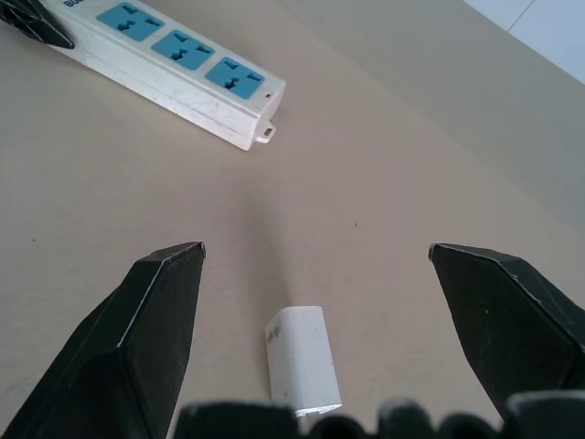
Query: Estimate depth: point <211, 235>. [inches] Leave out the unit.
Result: 9.0
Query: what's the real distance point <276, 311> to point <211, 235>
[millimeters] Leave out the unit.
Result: 61
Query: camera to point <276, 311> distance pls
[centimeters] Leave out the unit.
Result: 21.6
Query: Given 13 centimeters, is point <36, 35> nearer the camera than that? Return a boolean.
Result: False
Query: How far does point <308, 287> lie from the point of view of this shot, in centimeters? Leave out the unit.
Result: 23.3
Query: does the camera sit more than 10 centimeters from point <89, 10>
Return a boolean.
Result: True
